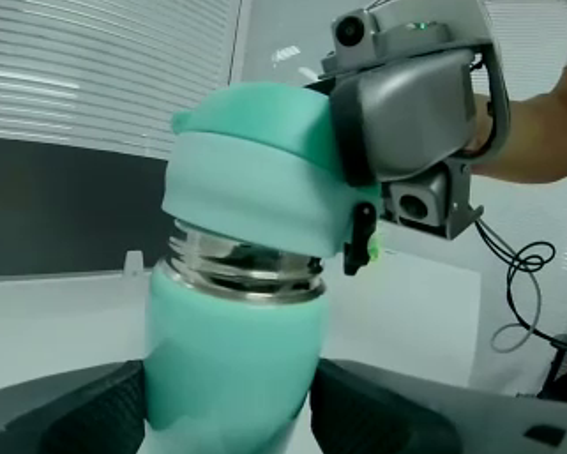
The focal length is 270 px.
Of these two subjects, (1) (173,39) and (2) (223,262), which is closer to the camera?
(2) (223,262)

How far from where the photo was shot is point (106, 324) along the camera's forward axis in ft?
1.03

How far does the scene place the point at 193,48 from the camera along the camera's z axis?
0.55 m

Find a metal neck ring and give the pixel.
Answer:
(239, 264)

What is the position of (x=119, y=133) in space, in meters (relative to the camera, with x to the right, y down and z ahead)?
(-0.326, -0.196, 0.459)

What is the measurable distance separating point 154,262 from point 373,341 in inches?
18.68

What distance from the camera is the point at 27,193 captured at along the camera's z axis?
32.7 cm

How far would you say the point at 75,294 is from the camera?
365 millimetres

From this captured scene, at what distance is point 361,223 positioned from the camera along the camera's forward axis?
7.4 cm

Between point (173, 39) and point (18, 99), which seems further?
point (173, 39)

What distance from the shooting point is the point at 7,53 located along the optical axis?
0.864 feet

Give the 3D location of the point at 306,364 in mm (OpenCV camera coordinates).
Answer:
(8, 40, 74)

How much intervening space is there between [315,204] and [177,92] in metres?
0.62

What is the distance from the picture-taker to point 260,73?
71.6 cm

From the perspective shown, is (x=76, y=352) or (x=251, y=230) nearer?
(x=251, y=230)

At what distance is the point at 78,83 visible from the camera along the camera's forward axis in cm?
37.8

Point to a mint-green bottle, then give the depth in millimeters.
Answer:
[221,405], 64 millimeters

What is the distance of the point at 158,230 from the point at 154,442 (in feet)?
1.74

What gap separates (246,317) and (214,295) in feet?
0.04
